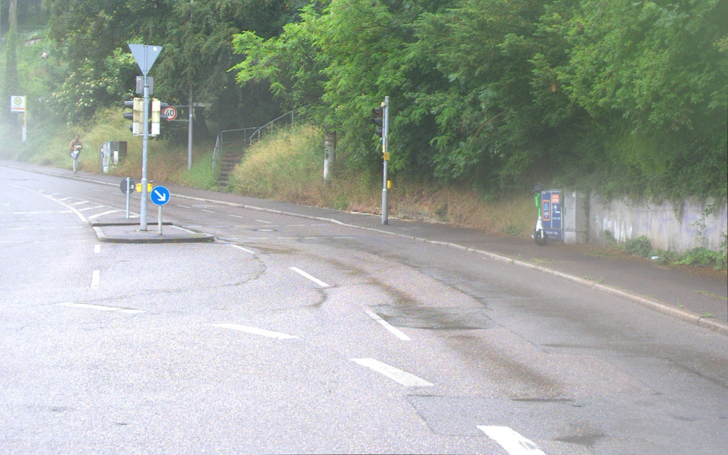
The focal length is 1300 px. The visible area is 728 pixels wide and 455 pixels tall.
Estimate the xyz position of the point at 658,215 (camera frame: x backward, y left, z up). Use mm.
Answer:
(-23708, -5421, 133)

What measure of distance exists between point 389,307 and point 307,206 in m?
23.9

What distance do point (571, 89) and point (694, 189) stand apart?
3741 mm

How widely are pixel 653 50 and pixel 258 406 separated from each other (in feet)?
42.5

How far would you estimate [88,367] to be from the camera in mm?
11034

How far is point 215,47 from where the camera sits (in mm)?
50466

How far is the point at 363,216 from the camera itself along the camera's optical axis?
36261 mm

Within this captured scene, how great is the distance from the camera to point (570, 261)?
23173mm

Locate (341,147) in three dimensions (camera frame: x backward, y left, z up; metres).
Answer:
(-42.22, 0.67, 2.44)

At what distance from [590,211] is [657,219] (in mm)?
2901

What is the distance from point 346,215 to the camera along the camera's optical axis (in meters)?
36.3

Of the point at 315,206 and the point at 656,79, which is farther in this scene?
the point at 315,206

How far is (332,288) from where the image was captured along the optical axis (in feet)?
60.9

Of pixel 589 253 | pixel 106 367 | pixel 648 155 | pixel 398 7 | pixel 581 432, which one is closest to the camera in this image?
pixel 581 432

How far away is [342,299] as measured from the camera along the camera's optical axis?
16.9 m

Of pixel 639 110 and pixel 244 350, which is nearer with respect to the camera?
pixel 244 350

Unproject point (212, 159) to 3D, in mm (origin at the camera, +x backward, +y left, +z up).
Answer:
(-50898, 5831, 2479)

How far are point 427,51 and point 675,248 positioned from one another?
39.0 feet

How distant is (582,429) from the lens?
867 cm

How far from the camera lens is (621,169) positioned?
82.3ft

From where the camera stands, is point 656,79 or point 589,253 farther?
point 589,253

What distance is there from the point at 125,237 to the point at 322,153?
1756 centimetres

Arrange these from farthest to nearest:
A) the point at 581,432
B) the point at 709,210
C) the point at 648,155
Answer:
the point at 648,155 → the point at 709,210 → the point at 581,432
